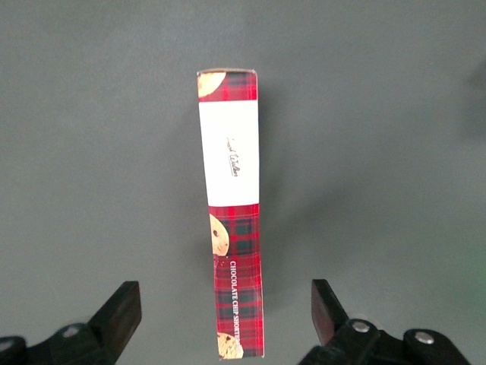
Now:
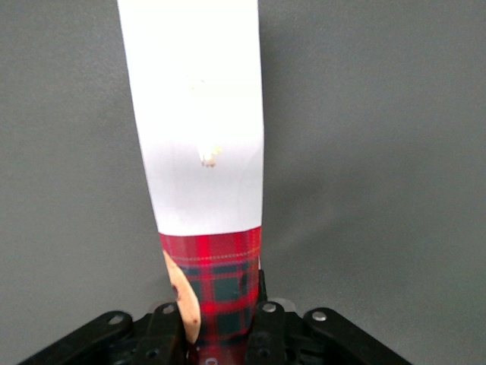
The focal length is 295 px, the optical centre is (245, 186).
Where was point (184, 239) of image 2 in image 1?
[222, 208]
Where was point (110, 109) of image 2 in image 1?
[163, 142]
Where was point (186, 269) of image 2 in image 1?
[223, 221]
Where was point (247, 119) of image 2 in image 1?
[245, 153]
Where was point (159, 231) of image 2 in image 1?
[209, 205]
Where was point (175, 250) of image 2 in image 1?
[217, 213]
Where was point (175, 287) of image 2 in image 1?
[215, 231]
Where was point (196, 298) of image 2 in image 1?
[227, 233]
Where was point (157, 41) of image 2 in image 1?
[204, 125]
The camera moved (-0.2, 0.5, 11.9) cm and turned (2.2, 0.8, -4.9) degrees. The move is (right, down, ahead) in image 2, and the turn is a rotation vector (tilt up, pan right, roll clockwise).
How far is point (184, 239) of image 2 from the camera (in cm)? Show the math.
In image 1: (222, 208)
Lens distortion: small
Corrected for the turn = (222, 208) rotated by (-2.2, -0.8, 4.9) degrees = (215, 217)
Parallax in x = 215 - 184 = 31 px
Pixels from centre = 215 - 245 = -30 px
Depth = (focal length * move right - pixels from centre * move ahead) / parallax = (295 * (-0.2) - (-30) * 11.9) / 31 = (-59 - (-357)) / 31 = 298 / 31 = 9.6 cm
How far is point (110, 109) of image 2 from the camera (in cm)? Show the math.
In image 1: (163, 142)
Lens distortion: small
Corrected for the turn = (163, 142) rotated by (-2.2, -0.8, 4.9) degrees = (163, 146)
Parallax in x = 163 - 110 = 53 px
Pixels from centre = 163 - 245 = -82 px
Depth = (focal length * move right - pixels from centre * move ahead) / parallax = (295 * (-0.2) - (-82) * 11.9) / 53 = (-59 - (-975.8)) / 53 = 916.8 / 53 = 17.3 cm
